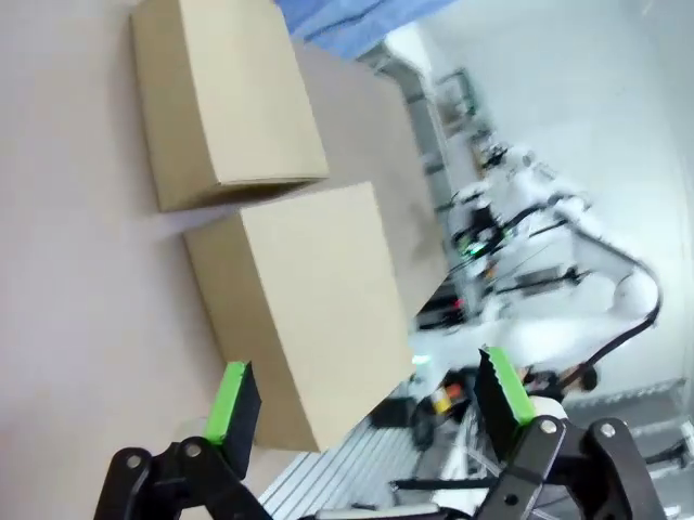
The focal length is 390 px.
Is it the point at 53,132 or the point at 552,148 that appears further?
the point at 552,148

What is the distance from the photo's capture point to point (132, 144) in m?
0.33

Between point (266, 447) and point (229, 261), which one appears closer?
point (229, 261)

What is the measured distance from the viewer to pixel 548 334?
88.6 cm

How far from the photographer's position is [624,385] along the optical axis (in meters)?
3.25

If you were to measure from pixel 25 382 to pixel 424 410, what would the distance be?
110.1 centimetres

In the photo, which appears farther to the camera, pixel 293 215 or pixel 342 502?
pixel 342 502

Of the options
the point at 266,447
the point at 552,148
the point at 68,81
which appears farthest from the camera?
the point at 552,148

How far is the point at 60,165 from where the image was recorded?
258mm

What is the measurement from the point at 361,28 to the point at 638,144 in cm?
319.5

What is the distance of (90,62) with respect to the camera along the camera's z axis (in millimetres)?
283

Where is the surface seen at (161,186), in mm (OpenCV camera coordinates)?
(-176, -75, 340)

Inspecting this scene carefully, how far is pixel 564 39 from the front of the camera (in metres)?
2.66

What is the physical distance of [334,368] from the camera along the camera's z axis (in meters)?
0.39

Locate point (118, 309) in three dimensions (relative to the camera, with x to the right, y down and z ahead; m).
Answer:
(-0.193, 0.037, 0.294)

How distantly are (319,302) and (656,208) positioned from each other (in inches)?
143.39

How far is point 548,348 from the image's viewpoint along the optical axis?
87.9 centimetres

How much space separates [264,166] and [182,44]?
0.14 m

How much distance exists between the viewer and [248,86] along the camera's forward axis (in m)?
0.36

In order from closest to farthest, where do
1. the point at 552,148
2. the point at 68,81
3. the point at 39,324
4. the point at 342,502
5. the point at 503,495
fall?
1. the point at 503,495
2. the point at 39,324
3. the point at 68,81
4. the point at 342,502
5. the point at 552,148

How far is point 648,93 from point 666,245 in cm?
136.5

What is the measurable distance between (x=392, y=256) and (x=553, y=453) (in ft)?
2.41

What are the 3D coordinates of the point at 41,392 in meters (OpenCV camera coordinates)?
(-0.226, 0.094, 0.218)
